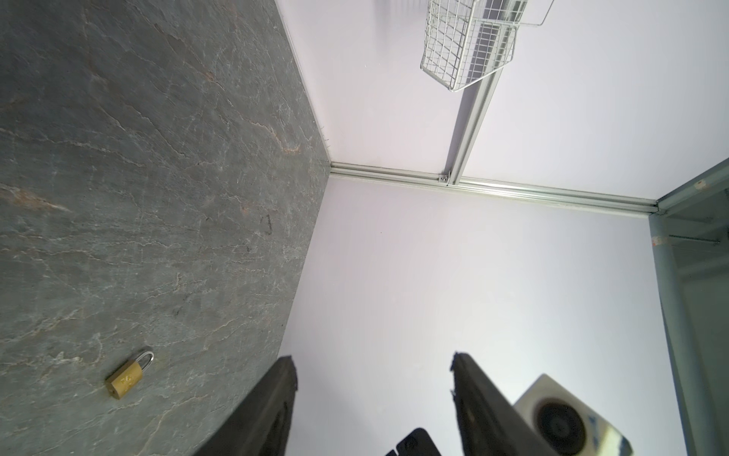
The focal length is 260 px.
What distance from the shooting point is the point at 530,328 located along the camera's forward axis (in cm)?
65.1

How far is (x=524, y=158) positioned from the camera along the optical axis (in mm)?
679

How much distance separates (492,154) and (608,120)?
0.23 metres

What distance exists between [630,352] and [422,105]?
0.75 meters

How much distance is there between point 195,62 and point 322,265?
0.53 m

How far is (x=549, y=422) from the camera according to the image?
12.5 cm

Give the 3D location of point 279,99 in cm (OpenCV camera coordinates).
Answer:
(-16.7, -21.7, 47.5)

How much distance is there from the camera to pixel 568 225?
0.75 metres

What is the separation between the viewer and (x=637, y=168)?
638mm

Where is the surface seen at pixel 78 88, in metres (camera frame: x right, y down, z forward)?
(-0.228, -0.100, 0.201)

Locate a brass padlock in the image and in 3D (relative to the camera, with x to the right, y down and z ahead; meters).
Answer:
[127, 377], at (-0.243, 0.143, 0.257)

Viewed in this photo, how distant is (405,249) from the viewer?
2.457 ft

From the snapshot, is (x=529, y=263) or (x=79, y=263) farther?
(x=529, y=263)

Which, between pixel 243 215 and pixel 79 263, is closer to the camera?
pixel 79 263

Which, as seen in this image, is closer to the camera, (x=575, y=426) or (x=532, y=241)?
(x=575, y=426)

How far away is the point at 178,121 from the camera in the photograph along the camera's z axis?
0.937ft

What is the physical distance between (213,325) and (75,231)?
8.67 inches

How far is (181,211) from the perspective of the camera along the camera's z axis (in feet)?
1.00
